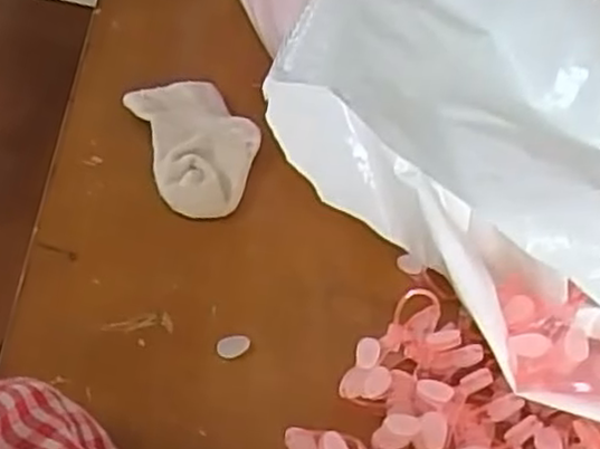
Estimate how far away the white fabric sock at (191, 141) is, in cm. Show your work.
Edge pixels: (125, 94), (233, 211)
Actual span ≈ 9.9 cm
Span in the image = sqrt((233 - 125)^2 + (211 - 94)^2) = 159 px
Focal length ≈ 780 px
Distance = focal length * actual span / span in the image = 780 * 9.9 / 159 = 48.6 cm
